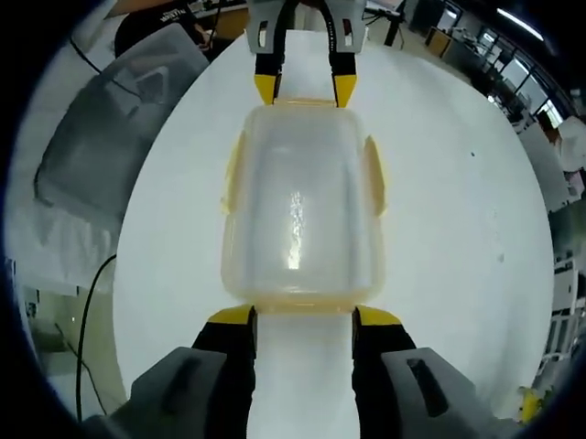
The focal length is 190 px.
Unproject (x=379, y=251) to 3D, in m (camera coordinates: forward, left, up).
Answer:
(0.191, -0.083, -0.031)

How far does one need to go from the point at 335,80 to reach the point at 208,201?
18.2 cm

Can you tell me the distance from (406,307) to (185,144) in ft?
1.16

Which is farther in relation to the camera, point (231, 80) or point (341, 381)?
point (231, 80)

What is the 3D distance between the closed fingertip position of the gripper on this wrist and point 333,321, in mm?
63

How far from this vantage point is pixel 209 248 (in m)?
0.19

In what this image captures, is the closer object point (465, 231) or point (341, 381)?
point (341, 381)

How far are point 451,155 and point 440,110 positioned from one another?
0.488 feet

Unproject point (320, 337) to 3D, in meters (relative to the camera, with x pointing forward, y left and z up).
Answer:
(0.165, -0.020, -0.112)

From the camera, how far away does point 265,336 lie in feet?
0.54

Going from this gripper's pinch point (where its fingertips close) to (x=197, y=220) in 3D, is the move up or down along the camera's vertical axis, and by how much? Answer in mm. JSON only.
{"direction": "up", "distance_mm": 58}

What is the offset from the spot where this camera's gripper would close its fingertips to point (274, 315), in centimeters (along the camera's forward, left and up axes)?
(4.3, 3.6, -3.4)

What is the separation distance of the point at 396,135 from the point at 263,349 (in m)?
0.33

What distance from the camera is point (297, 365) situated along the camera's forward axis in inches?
6.09

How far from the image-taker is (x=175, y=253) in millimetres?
183

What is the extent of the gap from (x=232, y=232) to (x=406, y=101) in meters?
0.38

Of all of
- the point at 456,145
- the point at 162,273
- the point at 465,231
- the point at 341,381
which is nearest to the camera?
the point at 341,381

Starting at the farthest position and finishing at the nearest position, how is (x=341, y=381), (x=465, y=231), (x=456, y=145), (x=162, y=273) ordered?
(x=456, y=145), (x=465, y=231), (x=162, y=273), (x=341, y=381)

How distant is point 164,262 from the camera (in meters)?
0.18

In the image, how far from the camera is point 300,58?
0.31 metres

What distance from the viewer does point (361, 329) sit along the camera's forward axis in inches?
3.16

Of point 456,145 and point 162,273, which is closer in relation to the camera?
point 162,273

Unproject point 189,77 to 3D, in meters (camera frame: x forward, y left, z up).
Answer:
(0.303, 0.263, 0.345)

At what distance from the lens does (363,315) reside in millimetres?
93

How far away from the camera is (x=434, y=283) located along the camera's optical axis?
7.19 inches

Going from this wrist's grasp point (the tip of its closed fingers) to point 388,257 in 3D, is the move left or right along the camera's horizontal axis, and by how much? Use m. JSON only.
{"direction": "right", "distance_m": 0.084}

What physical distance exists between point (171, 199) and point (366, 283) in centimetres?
24.3
